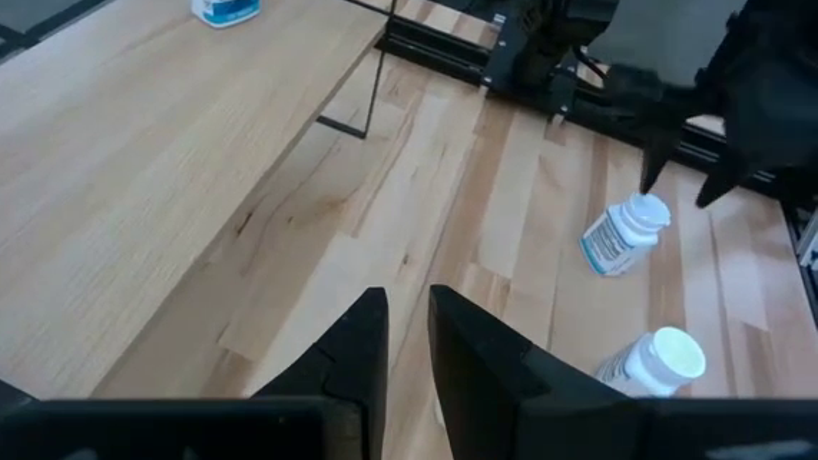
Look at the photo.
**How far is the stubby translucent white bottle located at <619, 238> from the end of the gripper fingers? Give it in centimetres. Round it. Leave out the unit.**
41

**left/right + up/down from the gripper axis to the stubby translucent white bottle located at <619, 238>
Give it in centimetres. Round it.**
23 right, 11 down

